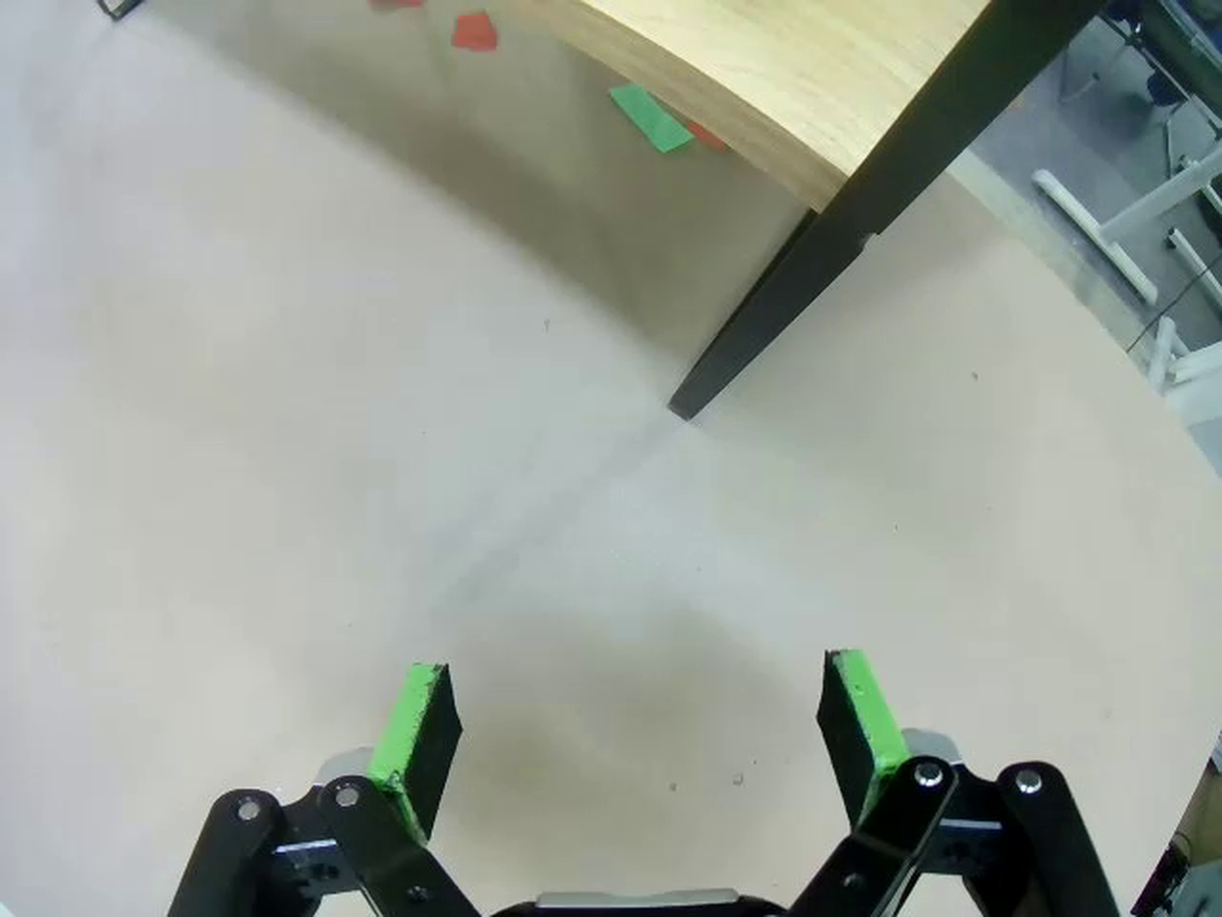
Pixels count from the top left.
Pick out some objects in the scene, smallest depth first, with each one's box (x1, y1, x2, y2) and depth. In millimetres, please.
red paper piece: [451, 11, 498, 52], 286 mm
green paper piece: [609, 84, 693, 153], 288 mm
white metal chair: [1148, 317, 1222, 474], 1212 mm

